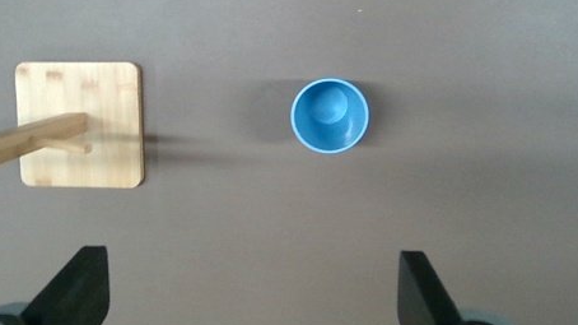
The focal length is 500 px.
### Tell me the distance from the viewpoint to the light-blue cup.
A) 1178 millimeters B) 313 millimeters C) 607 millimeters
C

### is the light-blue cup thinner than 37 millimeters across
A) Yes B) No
B

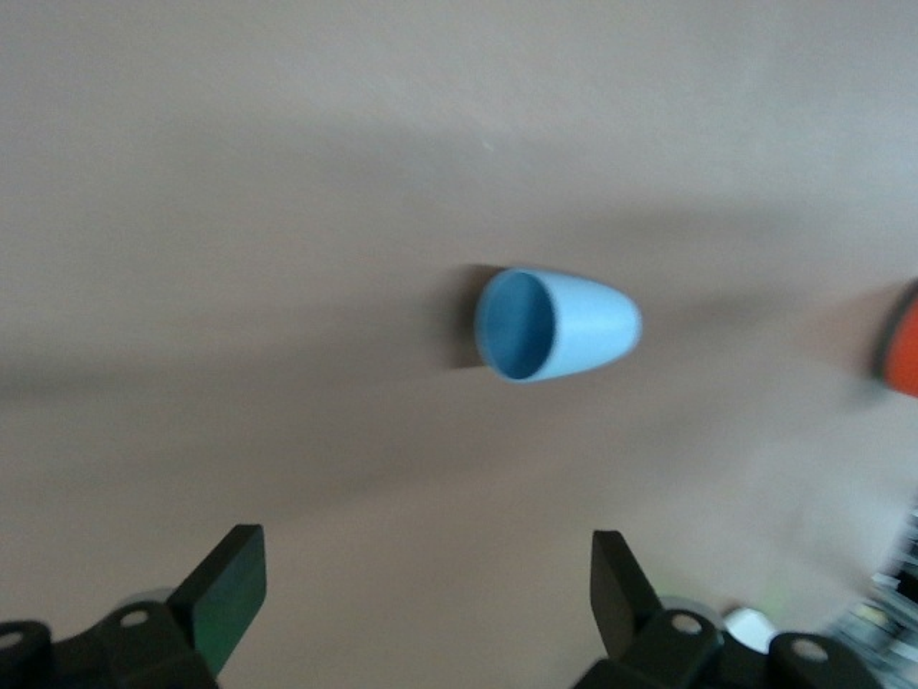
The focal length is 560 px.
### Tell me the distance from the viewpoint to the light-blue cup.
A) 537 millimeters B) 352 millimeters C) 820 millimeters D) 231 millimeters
B

